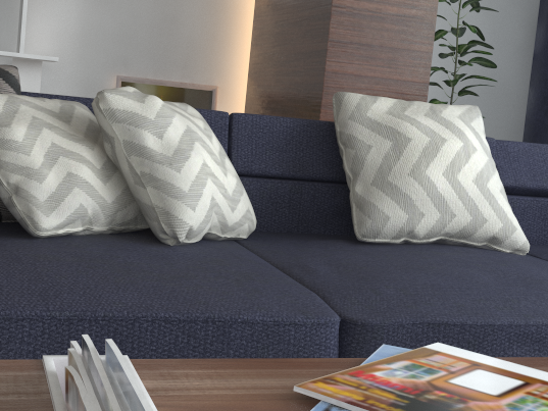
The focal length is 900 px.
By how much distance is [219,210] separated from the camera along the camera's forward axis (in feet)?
6.80

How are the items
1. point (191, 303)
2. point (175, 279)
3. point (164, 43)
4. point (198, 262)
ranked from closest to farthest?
point (191, 303) → point (175, 279) → point (198, 262) → point (164, 43)

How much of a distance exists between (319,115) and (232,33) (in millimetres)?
1217

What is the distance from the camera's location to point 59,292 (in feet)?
4.78

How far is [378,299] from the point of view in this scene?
1677 mm

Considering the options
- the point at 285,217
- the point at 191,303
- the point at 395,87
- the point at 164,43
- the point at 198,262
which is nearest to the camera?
the point at 191,303

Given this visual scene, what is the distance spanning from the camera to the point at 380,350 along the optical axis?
1137mm

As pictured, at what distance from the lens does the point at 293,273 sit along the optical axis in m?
1.86

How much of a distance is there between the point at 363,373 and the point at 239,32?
12.1 ft

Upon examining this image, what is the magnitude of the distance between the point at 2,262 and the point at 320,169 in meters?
1.08

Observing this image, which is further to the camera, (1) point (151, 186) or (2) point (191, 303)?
(1) point (151, 186)

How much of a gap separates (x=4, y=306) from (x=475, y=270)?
1.04m

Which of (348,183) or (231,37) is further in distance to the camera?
(231,37)

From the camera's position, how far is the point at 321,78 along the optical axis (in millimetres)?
3481

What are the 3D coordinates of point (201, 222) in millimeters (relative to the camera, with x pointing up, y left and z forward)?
(-37, 157, 1975)

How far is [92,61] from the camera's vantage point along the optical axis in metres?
4.32

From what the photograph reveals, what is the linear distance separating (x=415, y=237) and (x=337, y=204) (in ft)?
0.97

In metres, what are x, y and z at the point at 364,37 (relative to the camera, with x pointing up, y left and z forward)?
(0.66, -0.35, 3.49)

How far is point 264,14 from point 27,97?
2.36 meters

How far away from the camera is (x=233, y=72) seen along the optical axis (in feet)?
14.9

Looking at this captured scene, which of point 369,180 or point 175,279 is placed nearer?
point 175,279

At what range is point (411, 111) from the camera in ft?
7.90

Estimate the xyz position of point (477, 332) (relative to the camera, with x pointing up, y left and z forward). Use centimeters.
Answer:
(-23, -37, 161)
